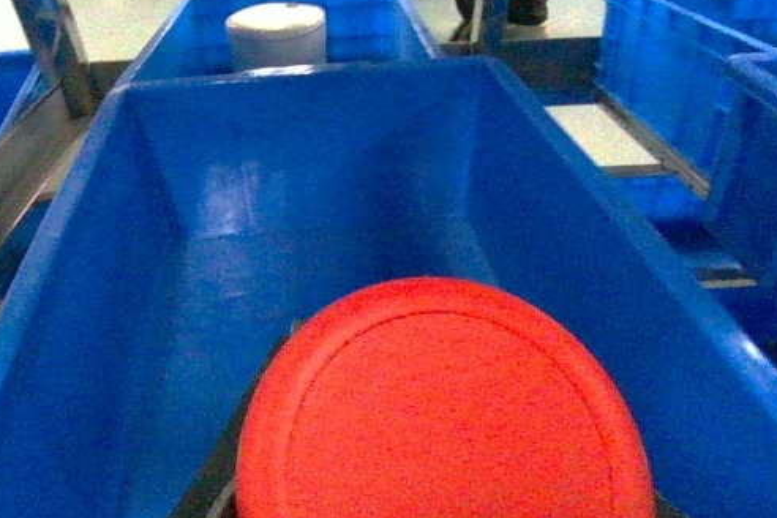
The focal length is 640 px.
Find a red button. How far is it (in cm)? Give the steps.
Position in the image: (444, 433)
Opposite edges: (242, 429), (637, 429)
Span in the image = 637 - 242 = 395 px
Actual span ~ 4.0 cm
Depth = focal length * actual span / span in the image = 640 * 4.0 / 395 = 6.5 cm
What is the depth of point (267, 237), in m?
0.664
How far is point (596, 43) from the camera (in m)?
1.024
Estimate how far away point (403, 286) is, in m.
0.068
